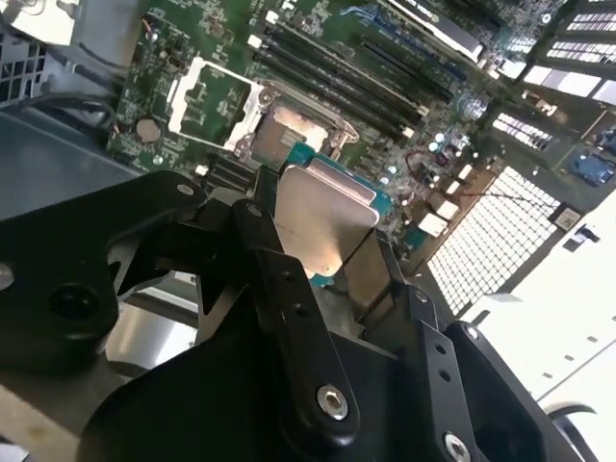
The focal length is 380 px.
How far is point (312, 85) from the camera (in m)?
0.316
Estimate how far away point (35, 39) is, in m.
0.234
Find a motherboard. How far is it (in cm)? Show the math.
Location: (381, 84)
Edge pixels: (117, 117), (479, 117)
Apparent span = 479 − 117 = 362 px
True span ≈ 31.6 cm
Depth = focal length × true span ÷ apparent span = 380 × 31.6 ÷ 362 = 33.2 cm
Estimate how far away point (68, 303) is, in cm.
6.5
